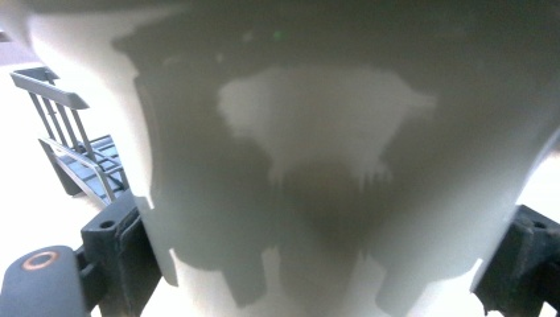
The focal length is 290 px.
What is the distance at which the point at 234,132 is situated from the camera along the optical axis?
0.048 meters

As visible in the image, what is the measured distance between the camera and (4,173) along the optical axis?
1.020 feet

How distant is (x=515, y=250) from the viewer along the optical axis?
0.064m

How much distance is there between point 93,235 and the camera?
62mm

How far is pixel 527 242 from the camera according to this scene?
0.062 metres

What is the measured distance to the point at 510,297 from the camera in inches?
2.58
